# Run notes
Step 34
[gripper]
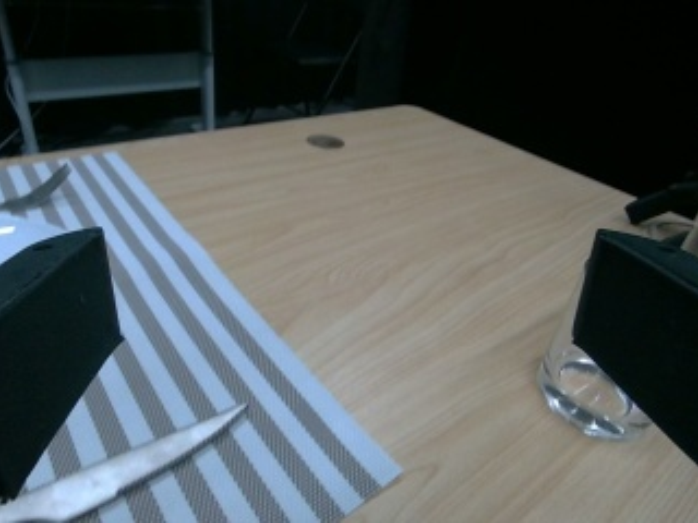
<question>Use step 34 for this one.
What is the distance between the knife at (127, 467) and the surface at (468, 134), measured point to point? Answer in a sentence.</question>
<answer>Measured point to point, the knife at (127, 467) and the surface at (468, 134) are 0.639 m apart.</answer>
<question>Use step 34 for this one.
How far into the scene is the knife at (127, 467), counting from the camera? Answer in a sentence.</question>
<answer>From the lens, the knife at (127, 467) is about 0.214 m away.</answer>
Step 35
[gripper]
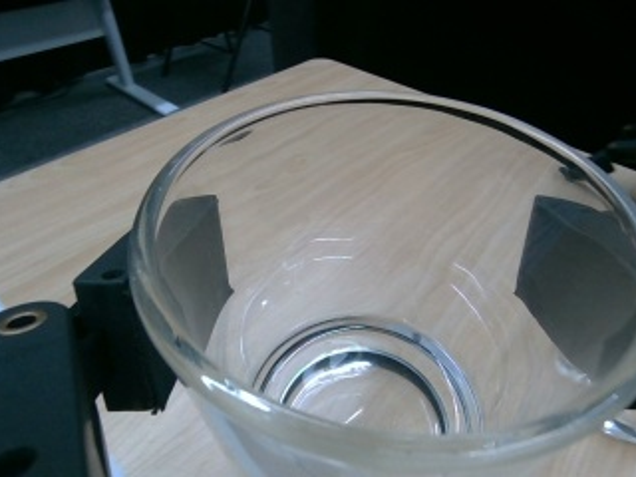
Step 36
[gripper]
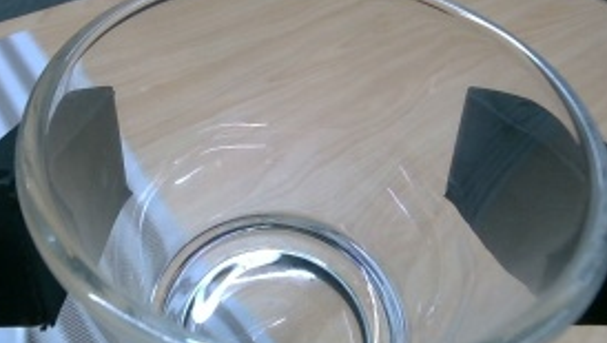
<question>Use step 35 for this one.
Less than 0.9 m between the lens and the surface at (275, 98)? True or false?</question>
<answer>True</answer>
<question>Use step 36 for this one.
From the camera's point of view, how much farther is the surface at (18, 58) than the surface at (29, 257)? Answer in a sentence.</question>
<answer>Compared with the surface at (29, 257), the surface at (18, 58) is farther from the lens by 0.263 m.</answer>
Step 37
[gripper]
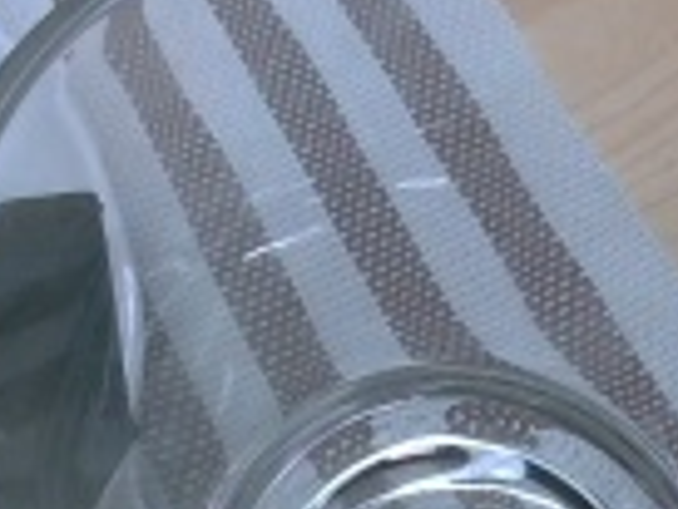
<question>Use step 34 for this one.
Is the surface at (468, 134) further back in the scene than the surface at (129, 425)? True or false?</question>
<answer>True</answer>
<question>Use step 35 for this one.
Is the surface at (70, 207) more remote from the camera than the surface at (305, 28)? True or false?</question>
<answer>False</answer>
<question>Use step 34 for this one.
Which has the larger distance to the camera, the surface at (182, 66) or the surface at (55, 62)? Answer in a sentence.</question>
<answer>When the surface at (182, 66) and the surface at (55, 62) are compared by camera distance, the farther is the surface at (182, 66).</answer>
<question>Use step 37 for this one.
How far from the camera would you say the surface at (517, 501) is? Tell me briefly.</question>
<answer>The surface at (517, 501) is at a depth of 0.161 m.</answer>
